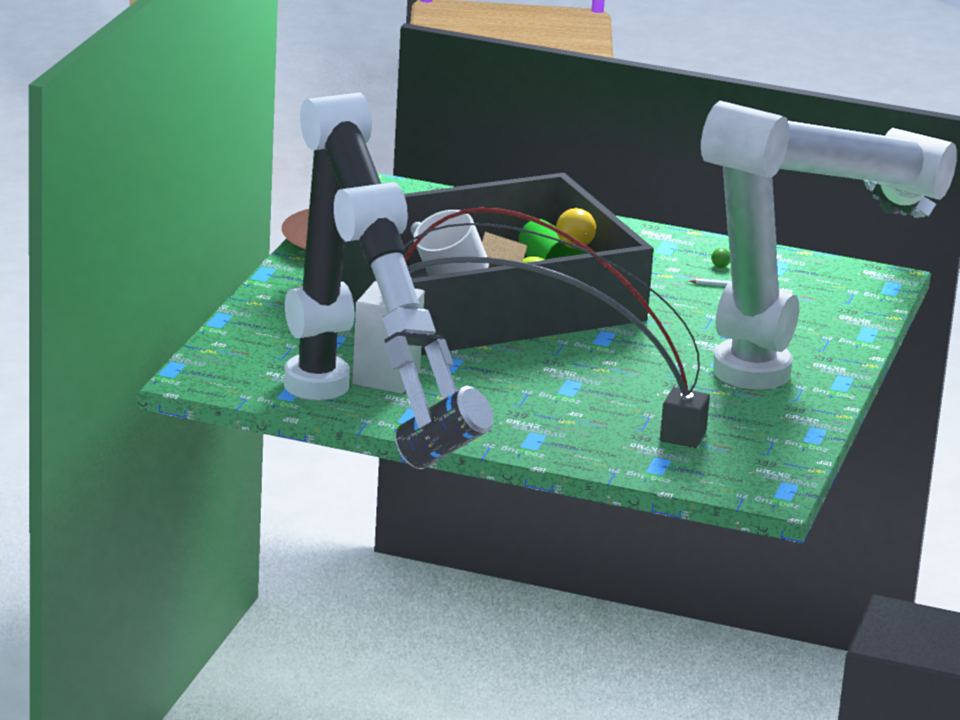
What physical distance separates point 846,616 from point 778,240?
0.71 metres

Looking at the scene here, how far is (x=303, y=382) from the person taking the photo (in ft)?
15.30

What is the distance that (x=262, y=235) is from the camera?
18.105 feet

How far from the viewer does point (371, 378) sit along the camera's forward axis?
15.469 feet

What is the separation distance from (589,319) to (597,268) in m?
0.08

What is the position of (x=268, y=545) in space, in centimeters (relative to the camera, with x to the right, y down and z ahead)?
(-38.5, 33.7, 603.3)

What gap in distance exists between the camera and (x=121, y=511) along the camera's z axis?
511.6cm

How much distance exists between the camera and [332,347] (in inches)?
183.81

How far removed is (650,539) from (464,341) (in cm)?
109.9

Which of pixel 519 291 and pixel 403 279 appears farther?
pixel 519 291

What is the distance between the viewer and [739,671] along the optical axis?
5.73 meters

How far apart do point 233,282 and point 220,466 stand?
32.5 cm

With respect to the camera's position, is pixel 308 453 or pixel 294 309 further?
pixel 308 453

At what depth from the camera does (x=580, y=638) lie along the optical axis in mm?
5800

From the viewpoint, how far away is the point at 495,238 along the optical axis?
16.294 feet

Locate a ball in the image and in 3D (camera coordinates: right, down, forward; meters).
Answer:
(720, 257), at (0.373, -0.159, 5.152)

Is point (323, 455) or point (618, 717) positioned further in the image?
point (323, 455)

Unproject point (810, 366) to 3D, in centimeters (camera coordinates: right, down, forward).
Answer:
(48.5, 1.0, 487.2)
